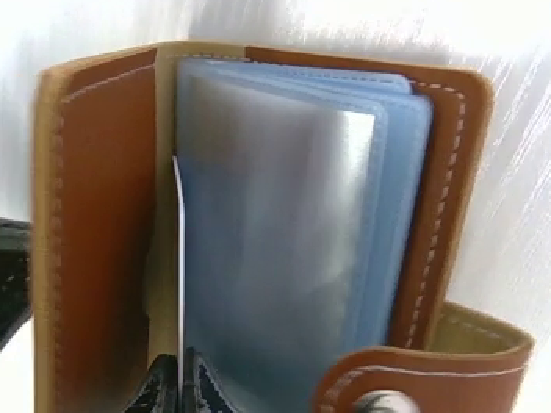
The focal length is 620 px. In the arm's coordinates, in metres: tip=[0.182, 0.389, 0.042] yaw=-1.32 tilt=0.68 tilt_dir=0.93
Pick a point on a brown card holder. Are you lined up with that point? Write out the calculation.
Brown card holder: at (97, 246)
Where the gripper would land if lowered straight down: (230, 321)
Gap right in the picture ≈ -0.010 m
Gap up in the picture ≈ 0.034 m
Picture right, in the arm's axes = (cos(yaw), sin(yaw)) = (cos(-1.32), sin(-1.32)) = (0.248, -0.969)
Picture up, in the arm's axes = (-sin(yaw), cos(yaw)) = (0.969, 0.248)
Move = gap right × picture right + gap up × picture up = -0.010 × (0.248, -0.969) + 0.034 × (0.969, 0.248) = (0.030, 0.018) m
Goal = tip + move = (0.182, 0.389) + (0.030, 0.018) = (0.212, 0.407) m
Distance to move = √(0.030² + 0.018²) = 0.035 m
Lined up (within 0.02 m)? 0.035 ≥ 0.02, so no
